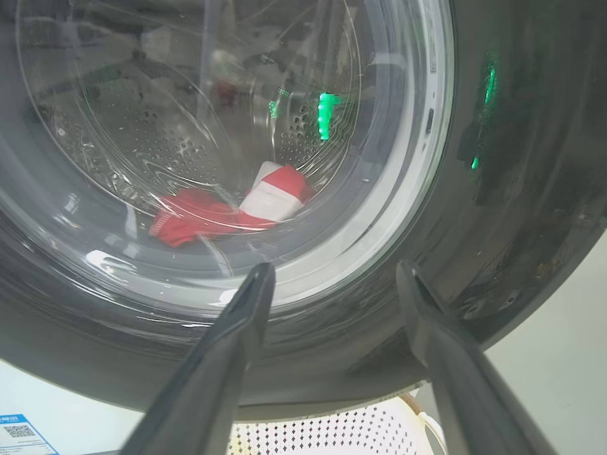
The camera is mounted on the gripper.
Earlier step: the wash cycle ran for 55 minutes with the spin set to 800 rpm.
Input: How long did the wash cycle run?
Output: 55 minutes
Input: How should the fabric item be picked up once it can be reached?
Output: Pinch a fold gently and lift
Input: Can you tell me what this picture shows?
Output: A robot or hand-held gripper is in front of a front-loading washing machine, with a red and white piece of fabric visible through its round window.
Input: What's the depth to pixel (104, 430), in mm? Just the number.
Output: 394
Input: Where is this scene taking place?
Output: It is right in front of a front-loading washing machine, with a white perforated basket below.
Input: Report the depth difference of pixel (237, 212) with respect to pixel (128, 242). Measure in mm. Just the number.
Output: 51
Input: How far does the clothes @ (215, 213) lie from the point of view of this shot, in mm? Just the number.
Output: 346
